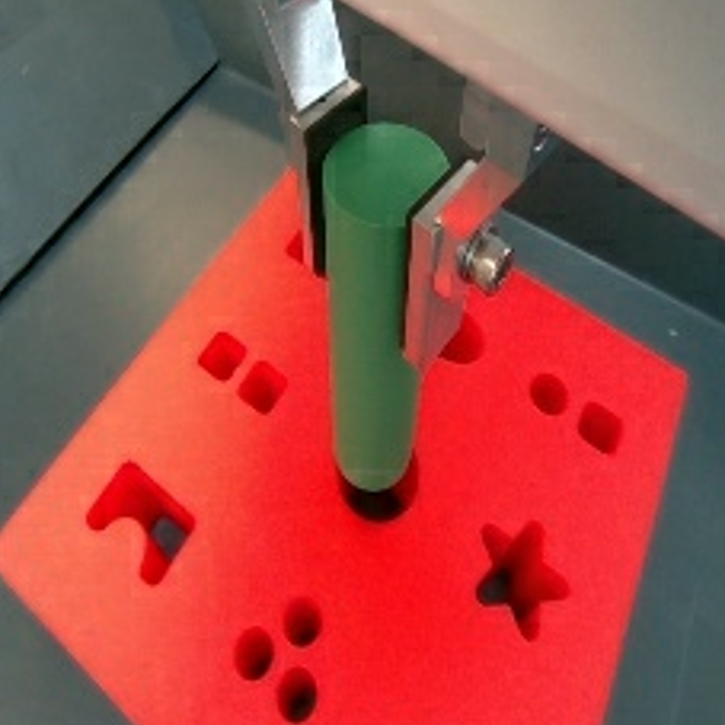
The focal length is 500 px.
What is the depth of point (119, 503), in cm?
22.1
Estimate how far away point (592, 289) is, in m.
0.323
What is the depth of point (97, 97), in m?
0.347
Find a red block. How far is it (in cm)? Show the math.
Location: (196, 547)
Opposite edges: (119, 383), (607, 685)
Size in pixels = √((607 − 119)² + (685 − 383)²) = 574 px
True size ≈ 22.6 cm
Distance = focal length × true size ÷ size in pixels = 500 × 22.6 ÷ 574 = 19.7 cm
